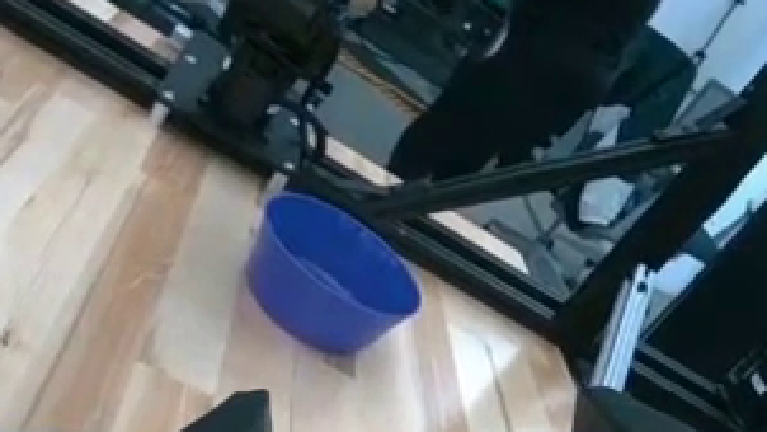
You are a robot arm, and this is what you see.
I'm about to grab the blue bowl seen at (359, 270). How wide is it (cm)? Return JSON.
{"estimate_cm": 10.5}
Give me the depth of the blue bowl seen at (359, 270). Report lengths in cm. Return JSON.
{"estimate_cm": 60.6}
